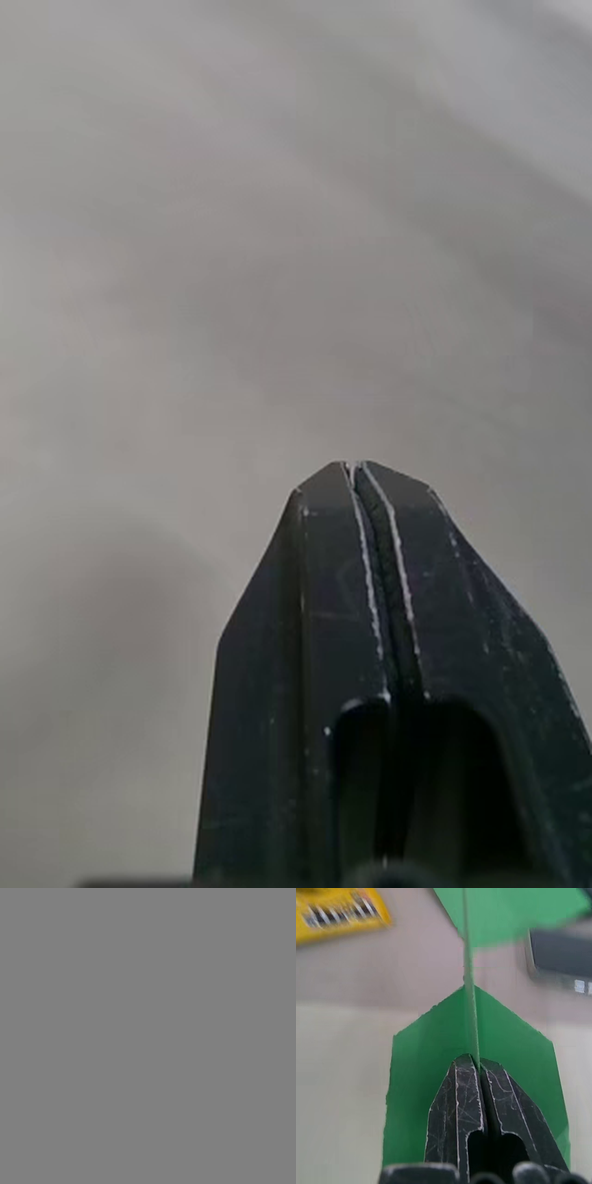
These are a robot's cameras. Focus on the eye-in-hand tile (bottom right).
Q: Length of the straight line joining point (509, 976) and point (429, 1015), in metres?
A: 0.085 metres
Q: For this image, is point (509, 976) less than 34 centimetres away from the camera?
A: Yes
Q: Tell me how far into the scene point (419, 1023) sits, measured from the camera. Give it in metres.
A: 0.161 metres
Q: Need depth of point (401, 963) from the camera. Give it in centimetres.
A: 19.9 centimetres
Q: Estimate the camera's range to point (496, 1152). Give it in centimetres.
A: 5.9 centimetres
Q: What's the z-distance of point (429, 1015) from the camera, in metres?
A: 0.166 metres
